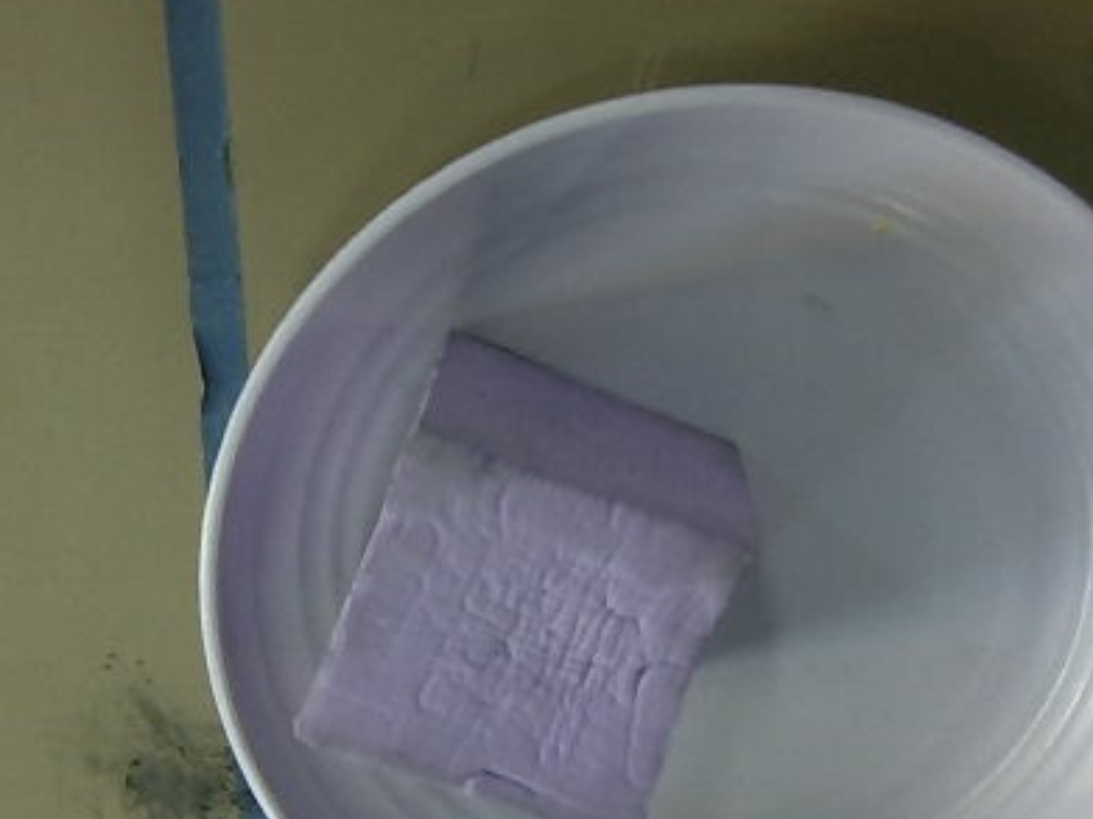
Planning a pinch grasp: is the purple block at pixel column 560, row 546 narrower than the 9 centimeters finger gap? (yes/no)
yes
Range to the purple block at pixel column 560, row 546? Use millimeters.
205 millimeters
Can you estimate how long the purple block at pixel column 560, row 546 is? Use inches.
3 inches
